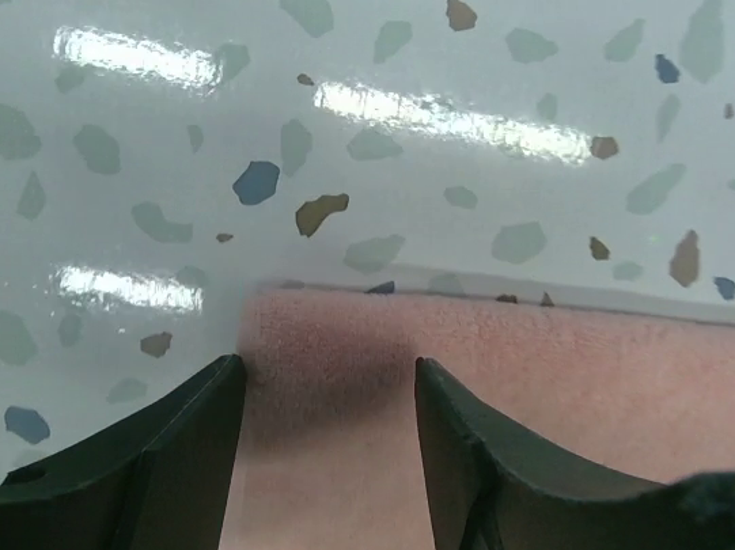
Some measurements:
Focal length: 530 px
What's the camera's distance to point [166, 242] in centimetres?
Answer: 16.8
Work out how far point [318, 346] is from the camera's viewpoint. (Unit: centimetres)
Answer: 17.3
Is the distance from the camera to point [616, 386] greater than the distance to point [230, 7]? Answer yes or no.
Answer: yes
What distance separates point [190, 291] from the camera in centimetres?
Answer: 17.3
